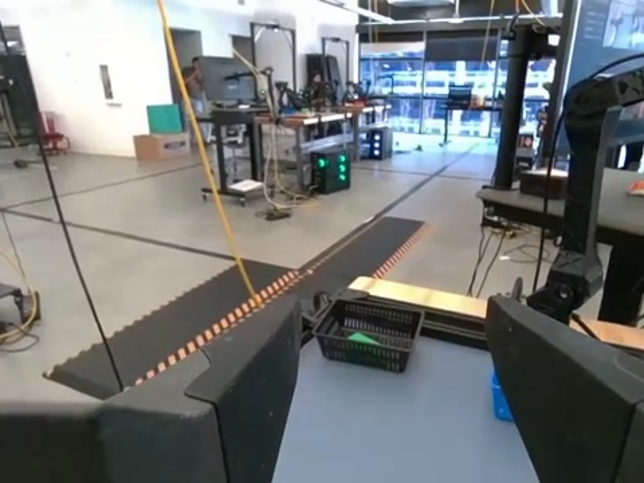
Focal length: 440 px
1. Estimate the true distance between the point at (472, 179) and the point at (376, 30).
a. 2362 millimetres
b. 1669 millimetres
a
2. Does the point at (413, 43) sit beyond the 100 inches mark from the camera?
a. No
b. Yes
b
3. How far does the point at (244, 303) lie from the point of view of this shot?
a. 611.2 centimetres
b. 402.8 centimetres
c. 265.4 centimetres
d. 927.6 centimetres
c
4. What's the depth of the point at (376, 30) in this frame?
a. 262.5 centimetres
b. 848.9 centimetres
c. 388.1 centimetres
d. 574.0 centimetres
d
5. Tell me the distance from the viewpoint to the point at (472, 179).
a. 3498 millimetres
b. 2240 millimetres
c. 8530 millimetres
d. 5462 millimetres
d
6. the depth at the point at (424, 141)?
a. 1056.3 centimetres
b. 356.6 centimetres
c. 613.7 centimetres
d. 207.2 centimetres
c
